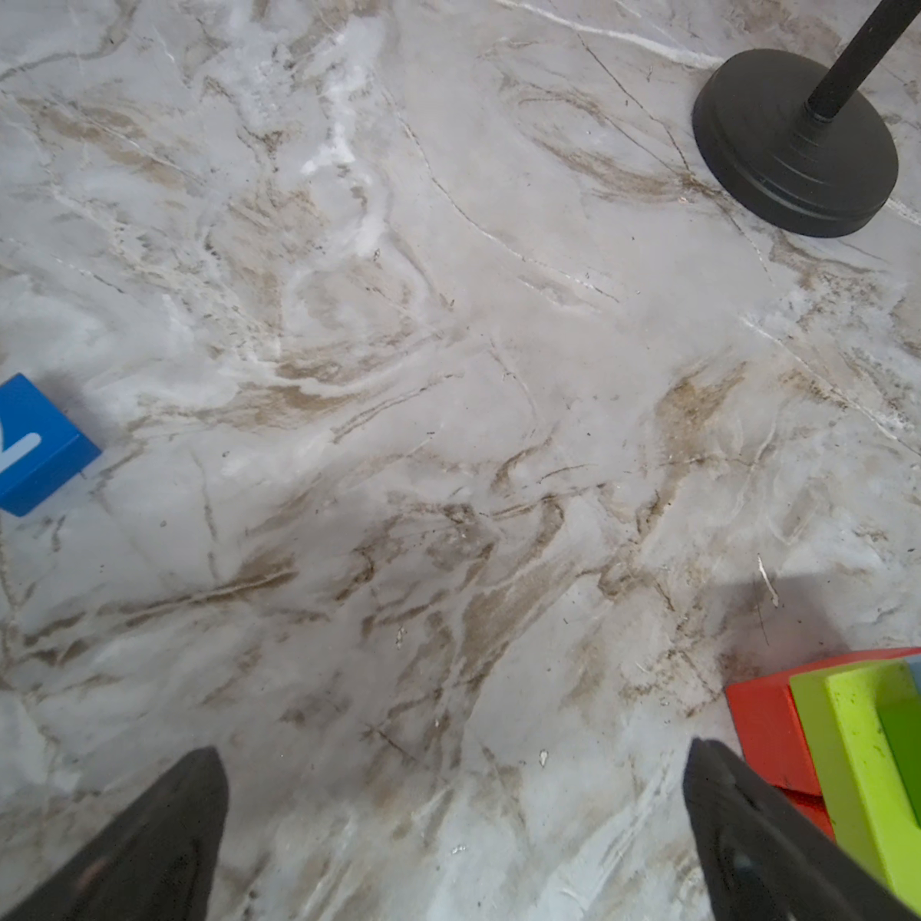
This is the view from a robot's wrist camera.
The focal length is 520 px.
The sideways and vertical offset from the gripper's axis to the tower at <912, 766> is 4.8 inches to the right and 1.4 inches down.
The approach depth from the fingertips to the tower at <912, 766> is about 1.1 inches.
